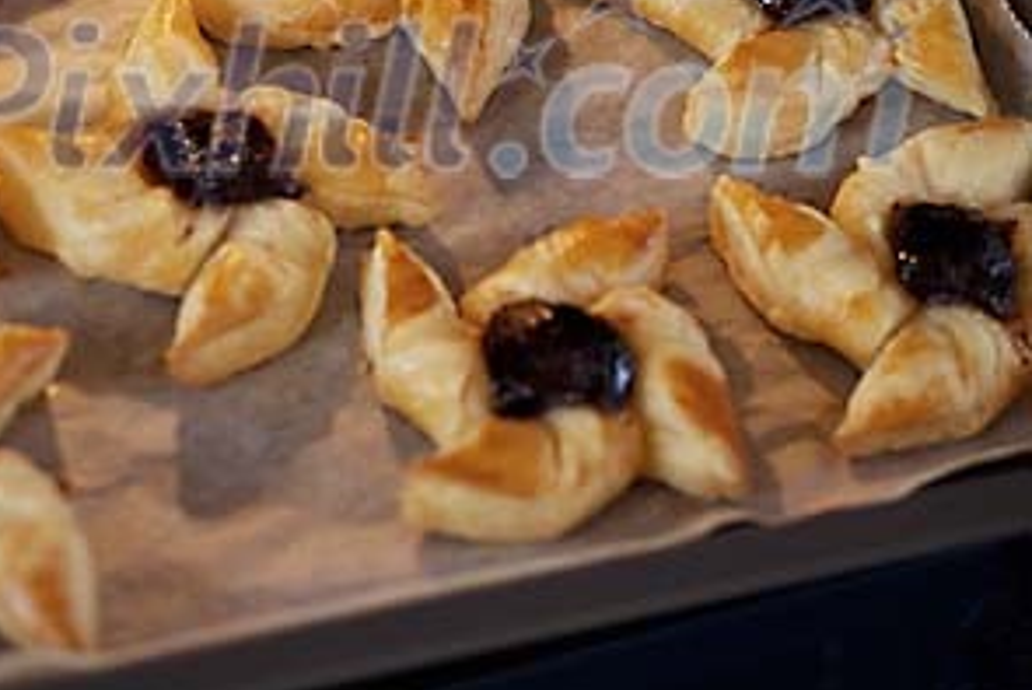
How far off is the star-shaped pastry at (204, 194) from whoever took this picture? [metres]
Around 1.107 m.
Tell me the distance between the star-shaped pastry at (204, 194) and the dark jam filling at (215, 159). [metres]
Around 0.009 m.
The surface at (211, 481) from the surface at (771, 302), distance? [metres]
Around 0.143 m.
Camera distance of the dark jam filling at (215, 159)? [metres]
Around 1.111 m.
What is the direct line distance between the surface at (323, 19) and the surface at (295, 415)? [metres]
Around 0.126 m.
